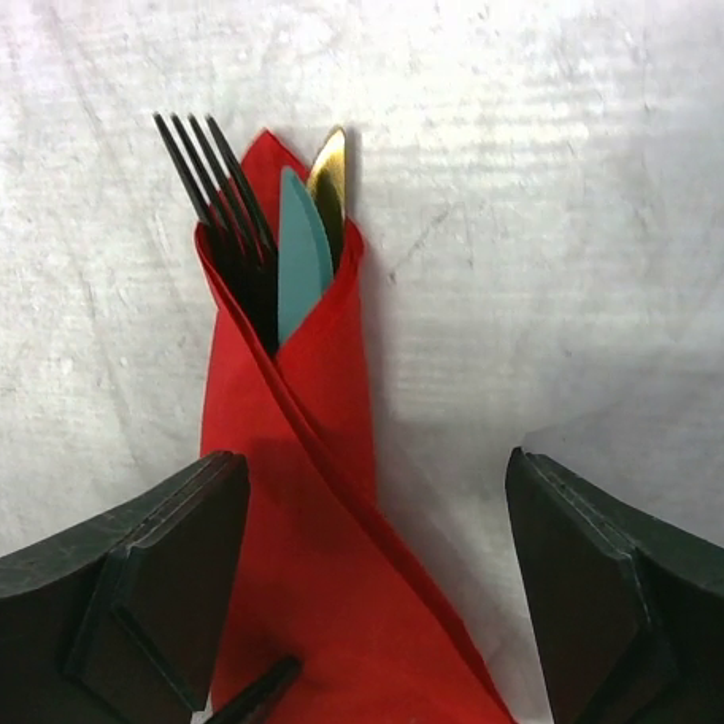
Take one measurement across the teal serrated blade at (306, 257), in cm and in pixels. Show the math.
Physical size: about 1.3 cm
Edges: (278, 257), (331, 257)
Size in the image = 331 - 278 = 53 px
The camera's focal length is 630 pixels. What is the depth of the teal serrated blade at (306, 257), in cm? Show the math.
Distance = focal length * physical size / size in the image = 630 * 1.3 / 53 = 15.5 cm
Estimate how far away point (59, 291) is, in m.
0.199
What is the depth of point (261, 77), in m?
0.149
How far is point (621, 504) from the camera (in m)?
0.104
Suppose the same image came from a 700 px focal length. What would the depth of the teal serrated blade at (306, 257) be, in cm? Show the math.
Distance = focal length * physical size / size in the image = 700 * 1.3 / 53 = 17.2 cm
